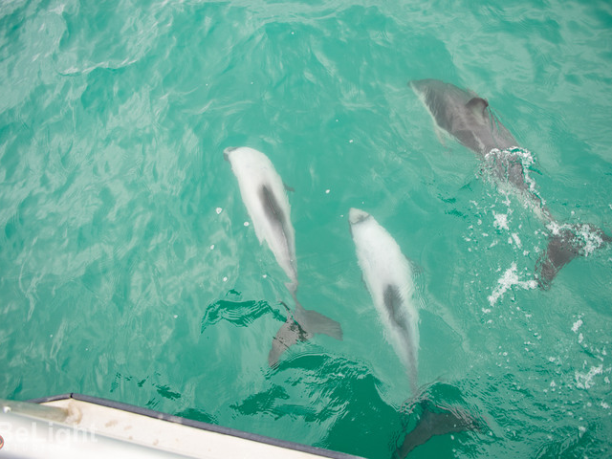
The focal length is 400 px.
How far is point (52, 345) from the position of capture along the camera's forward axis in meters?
6.88

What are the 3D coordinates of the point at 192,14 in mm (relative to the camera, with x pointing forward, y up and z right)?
(9853, 5289, -2781)

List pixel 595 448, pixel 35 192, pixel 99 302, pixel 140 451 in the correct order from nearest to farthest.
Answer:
pixel 140 451, pixel 595 448, pixel 99 302, pixel 35 192

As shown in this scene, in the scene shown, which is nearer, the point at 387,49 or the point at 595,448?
the point at 595,448

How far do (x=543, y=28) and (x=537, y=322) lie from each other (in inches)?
254

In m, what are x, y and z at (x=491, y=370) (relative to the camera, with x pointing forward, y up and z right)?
(5.41, -1.96, 2.58)

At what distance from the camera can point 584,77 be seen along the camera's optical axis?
24.9 ft

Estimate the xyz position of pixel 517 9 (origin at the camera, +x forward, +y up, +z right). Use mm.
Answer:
(8528, 4847, 4663)

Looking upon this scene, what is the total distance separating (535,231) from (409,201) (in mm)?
2052

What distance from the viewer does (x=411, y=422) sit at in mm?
5147

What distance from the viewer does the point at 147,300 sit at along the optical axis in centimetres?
689

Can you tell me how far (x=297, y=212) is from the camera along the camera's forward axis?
717cm

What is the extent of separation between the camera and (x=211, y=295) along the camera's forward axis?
6735mm

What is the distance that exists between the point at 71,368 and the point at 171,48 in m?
7.13

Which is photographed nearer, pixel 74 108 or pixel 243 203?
pixel 243 203

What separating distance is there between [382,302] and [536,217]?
2785mm

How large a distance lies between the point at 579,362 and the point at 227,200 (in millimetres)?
6174

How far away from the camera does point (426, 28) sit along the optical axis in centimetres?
880

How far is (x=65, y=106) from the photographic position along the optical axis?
29.9 feet

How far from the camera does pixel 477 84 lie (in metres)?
8.05

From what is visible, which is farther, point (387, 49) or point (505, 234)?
point (387, 49)

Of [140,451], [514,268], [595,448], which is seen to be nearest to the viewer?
[140,451]

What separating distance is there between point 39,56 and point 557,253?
39.1ft
